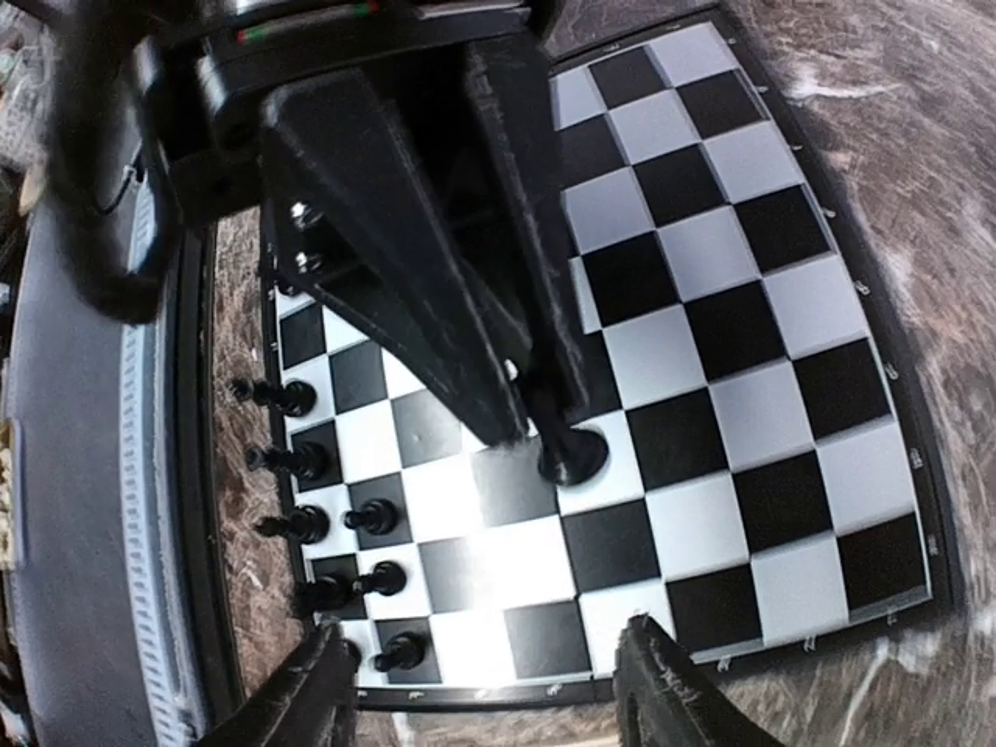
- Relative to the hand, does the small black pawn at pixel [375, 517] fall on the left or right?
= left
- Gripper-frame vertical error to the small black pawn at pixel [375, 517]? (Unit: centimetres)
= 6 down
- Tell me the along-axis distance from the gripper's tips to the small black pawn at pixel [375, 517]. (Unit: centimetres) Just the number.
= 11
